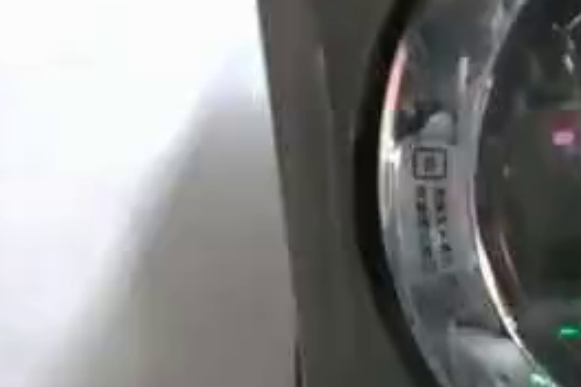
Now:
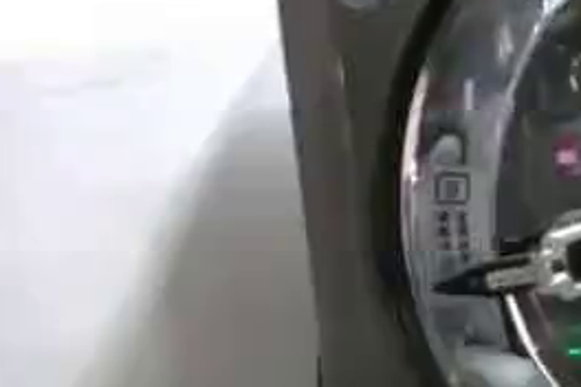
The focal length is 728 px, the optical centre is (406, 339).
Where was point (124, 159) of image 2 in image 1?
[95, 142]
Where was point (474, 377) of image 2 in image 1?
[465, 359]
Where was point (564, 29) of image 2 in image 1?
[549, 1]
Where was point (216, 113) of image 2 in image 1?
[190, 95]
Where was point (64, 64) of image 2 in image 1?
[32, 43]
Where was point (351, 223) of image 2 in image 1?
[329, 199]
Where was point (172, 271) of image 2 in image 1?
[145, 257]
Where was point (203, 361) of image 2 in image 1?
[177, 349]
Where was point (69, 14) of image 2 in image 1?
out of view
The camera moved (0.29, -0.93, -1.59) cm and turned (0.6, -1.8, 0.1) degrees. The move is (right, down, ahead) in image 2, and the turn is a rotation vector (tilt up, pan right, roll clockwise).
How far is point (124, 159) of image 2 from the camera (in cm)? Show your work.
Same point in image 1: (95, 142)
Lens distortion: small
Corrected for the turn = (95, 142) rotated by (-0.6, 1.8, -0.1) degrees = (122, 153)
Disparity in y = 153 - 159 = -6 px, too small to triangulate
Depth ~ 139.1 cm
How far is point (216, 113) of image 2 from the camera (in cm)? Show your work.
Same point in image 1: (190, 95)
Lens distortion: small
Corrected for the turn = (190, 95) rotated by (-0.6, 1.8, -0.1) degrees = (215, 106)
Disparity in y = 106 - 113 = -7 px, too small to triangulate
Depth ~ 140.6 cm
